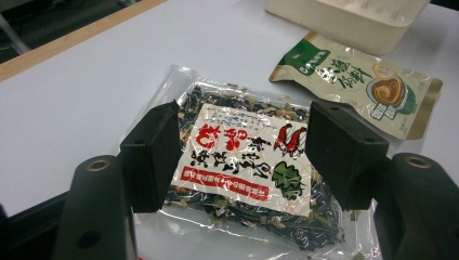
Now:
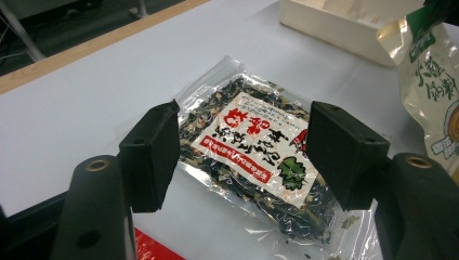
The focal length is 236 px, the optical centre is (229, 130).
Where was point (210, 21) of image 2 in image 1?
[192, 10]
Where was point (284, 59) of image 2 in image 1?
[268, 49]
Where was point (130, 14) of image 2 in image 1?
[118, 2]
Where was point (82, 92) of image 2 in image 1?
[55, 93]
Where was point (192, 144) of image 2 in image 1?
hidden
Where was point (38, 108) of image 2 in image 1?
[7, 112]
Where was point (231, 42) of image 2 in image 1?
[213, 33]
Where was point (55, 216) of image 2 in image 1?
on the gripper
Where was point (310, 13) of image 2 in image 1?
[295, 0]
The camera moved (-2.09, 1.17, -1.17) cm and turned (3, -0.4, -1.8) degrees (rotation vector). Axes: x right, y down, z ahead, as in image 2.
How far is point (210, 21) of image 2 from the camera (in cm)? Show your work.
In image 1: (192, 10)
Lens distortion: small
Without the rotation = (192, 10) rotated by (-3, 0.4, 1.8) degrees = (198, 24)
Parallax in x = 198 - 210 = -12 px
Pixels from centre = 198 - 229 = -31 px
Depth = (focal length * move right - pixels from centre * move ahead) / parallax = (236 * (-2.09) - (-31) * (-1.17)) / (-12) = (-493.24 - 36.27) / (-12) = -529.51 / (-12) = 44.1 cm
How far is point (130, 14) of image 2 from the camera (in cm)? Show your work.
In image 1: (118, 2)
Lens distortion: small
Without the rotation = (118, 2) rotated by (-3, 0.4, 1.8) degrees = (127, 15)
Parallax in x = 127 - 130 = -3 px, too small to triangulate
Depth: about 185.8 cm
